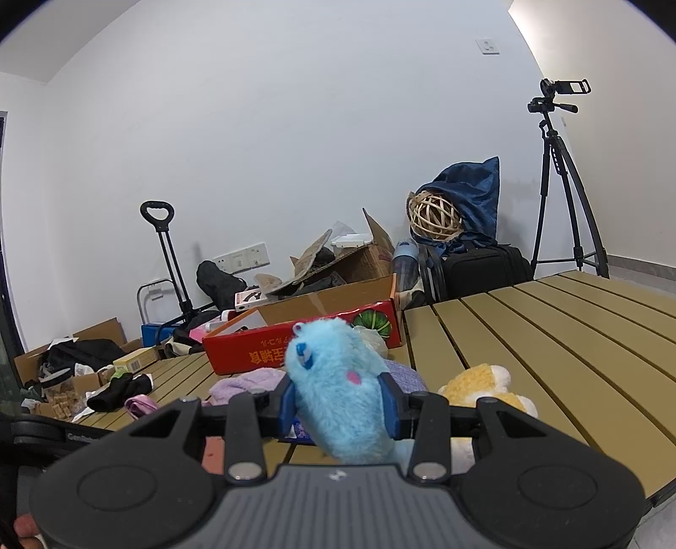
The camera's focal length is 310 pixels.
point <332, 238> farther than point <554, 392> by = 76 centimetres
lens-to-point <102, 174> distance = 127 centimetres
Euclidean point <332, 238>–point <106, 360> = 110 centimetres
point <481, 141> depth estimate = 103 centimetres
direct distance point <239, 56>–point <102, 174> = 98 centimetres
camera depth of point <106, 360> = 108 centimetres
point <554, 392> / point <481, 141> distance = 115 centimetres
